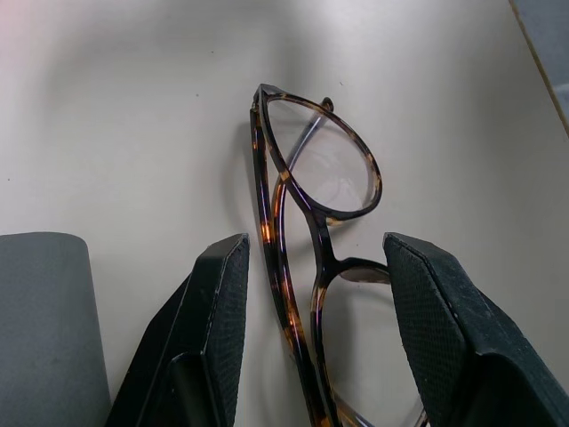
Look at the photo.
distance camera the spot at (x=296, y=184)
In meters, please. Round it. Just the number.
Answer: 0.13
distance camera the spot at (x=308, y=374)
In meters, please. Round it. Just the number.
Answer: 0.10
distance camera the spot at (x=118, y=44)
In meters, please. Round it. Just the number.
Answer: 0.16
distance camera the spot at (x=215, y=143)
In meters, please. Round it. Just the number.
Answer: 0.14
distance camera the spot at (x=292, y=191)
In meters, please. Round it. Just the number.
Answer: 0.13
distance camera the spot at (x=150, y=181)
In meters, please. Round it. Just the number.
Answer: 0.13
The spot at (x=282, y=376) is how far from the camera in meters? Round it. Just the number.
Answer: 0.11
